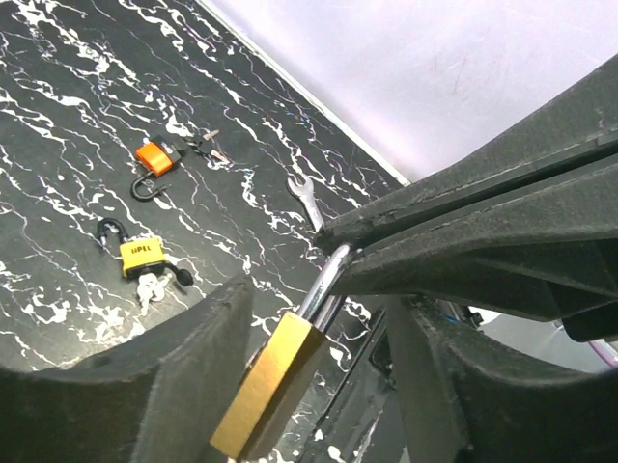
From where the picture was taken, the spot at pixel (194, 350) is about 87 mm away.
distance from the spot at pixel (455, 120) to the spot at pixel (194, 350) is roughly 698 mm
The distance separating the spot at pixel (285, 231) and the spot at pixel (245, 105) is roughly 234 mm.
The spot at pixel (73, 341) appears at a camera distance of 456 mm.
From the lens, the spot at pixel (455, 120) is about 694 mm away.
The spot at pixel (285, 231) has a depth from the camera of 627 mm.
Of the spot at pixel (615, 273) and the spot at pixel (245, 105), the one sitting further away is the spot at pixel (245, 105).
